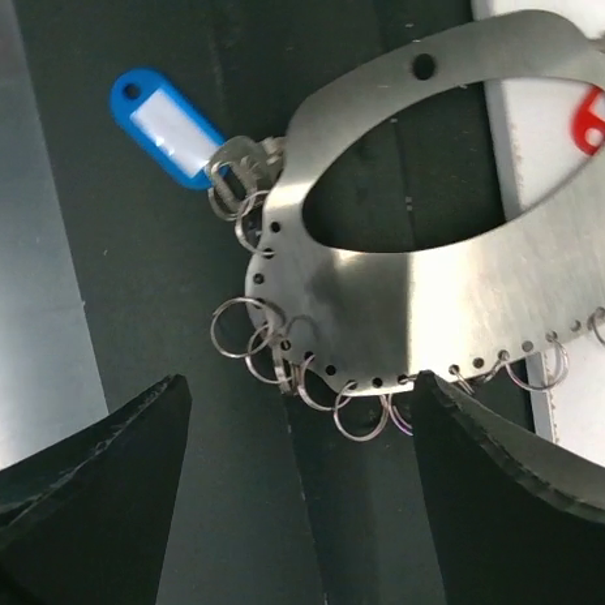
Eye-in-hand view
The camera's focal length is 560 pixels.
Identify which of the blue tag near [174, 133] and the red tag near [592, 129] is farther from the gripper's fingertips.
red tag
Seen from the wrist camera, is moving the metal plate near [397, 316] toward the red tag near [592, 129] a move to the right or to the left?
right
The red tag near [592, 129] doesn't move. Which direction in the frame, up or down, does the metal plate near [397, 316] have to travel to reach it?
up
If the gripper were moved 70 mm forward, would its fingertips pass beyond the metal plate near [397, 316]? Answer yes or no.
Yes
